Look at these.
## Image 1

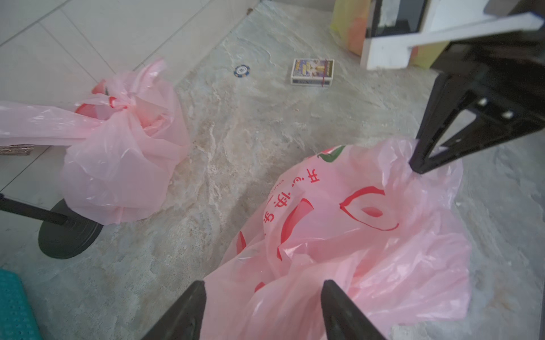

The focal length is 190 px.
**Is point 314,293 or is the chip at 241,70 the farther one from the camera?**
chip at 241,70

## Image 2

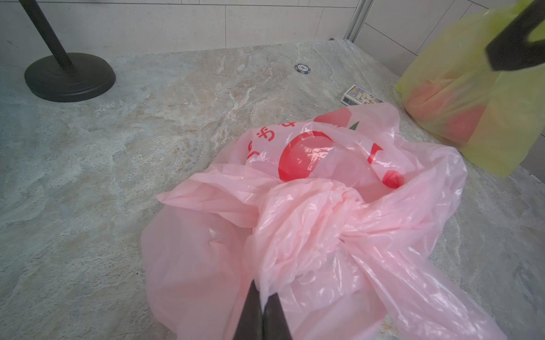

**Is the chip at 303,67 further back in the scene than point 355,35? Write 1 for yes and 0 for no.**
0

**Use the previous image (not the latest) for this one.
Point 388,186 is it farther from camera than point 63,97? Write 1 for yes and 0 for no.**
0

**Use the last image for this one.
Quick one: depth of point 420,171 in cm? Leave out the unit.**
14.5

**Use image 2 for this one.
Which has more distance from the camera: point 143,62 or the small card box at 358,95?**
small card box at 358,95

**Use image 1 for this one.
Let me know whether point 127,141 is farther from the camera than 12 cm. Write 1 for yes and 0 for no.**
1

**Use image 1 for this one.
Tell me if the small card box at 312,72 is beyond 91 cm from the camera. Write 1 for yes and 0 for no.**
0

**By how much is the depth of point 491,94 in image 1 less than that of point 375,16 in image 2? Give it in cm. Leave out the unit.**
43.6

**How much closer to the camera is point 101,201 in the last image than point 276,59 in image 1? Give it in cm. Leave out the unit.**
25.0

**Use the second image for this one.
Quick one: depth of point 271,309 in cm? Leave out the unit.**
7.0

